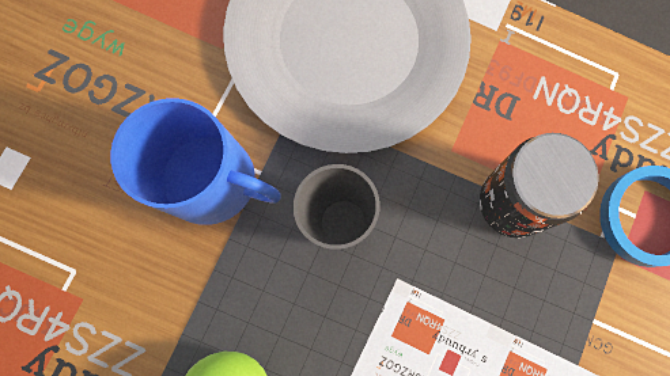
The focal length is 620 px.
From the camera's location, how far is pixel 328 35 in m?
0.62

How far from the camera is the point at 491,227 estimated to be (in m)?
0.58

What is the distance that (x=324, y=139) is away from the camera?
0.59m

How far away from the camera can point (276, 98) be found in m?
0.60

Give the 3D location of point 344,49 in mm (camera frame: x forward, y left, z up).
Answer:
(615, -10, 136)

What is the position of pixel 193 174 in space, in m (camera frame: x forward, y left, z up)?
(0.603, 0.128, 0.013)

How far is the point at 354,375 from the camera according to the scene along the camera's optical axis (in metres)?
0.57

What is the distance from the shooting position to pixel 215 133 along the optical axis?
58.8cm

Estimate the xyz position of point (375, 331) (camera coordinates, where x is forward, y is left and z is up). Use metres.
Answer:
(0.572, -0.038, -0.130)

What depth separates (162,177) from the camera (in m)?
0.60

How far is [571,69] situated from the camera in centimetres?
60.4

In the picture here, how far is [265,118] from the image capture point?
1.952 feet
